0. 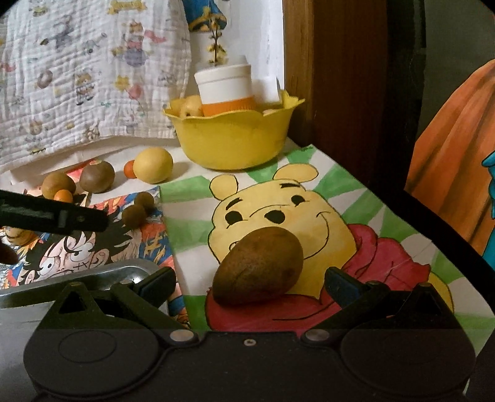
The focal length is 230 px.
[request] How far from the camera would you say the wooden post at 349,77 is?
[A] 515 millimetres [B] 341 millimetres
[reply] [B] 341 millimetres
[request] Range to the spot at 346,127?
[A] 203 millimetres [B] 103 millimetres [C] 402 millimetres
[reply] [C] 402 millimetres
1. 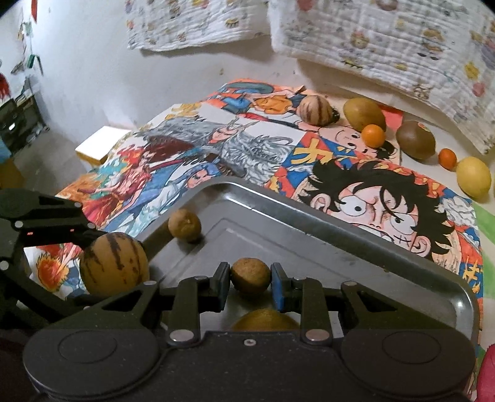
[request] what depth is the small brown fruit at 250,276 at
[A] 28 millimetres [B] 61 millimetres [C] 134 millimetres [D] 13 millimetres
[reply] [C] 134 millimetres
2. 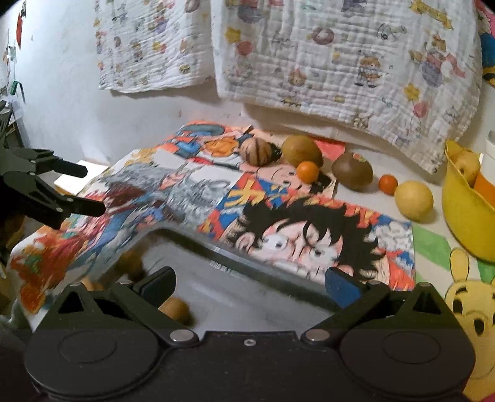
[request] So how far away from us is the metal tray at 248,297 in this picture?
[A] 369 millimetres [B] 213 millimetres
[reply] [B] 213 millimetres
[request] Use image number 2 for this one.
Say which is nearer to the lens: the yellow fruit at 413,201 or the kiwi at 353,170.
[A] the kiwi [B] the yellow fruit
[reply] [B] the yellow fruit
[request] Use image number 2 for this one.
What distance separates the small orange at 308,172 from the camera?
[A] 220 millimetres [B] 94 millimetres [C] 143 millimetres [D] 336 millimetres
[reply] [D] 336 millimetres
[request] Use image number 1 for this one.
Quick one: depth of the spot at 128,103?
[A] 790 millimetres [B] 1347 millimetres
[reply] [A] 790 millimetres
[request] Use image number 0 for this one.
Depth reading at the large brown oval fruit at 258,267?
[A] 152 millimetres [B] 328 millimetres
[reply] [A] 152 millimetres
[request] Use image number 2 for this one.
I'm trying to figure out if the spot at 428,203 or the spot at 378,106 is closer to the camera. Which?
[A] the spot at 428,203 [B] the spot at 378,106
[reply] [A] the spot at 428,203
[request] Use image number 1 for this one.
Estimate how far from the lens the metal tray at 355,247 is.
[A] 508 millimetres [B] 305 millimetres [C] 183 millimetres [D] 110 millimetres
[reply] [C] 183 millimetres
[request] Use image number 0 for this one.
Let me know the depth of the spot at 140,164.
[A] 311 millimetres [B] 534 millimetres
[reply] [A] 311 millimetres
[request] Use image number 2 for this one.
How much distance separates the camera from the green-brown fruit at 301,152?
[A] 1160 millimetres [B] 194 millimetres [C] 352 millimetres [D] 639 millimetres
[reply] [C] 352 millimetres
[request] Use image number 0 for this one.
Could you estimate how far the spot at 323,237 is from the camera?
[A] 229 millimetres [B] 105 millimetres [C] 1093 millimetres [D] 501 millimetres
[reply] [A] 229 millimetres
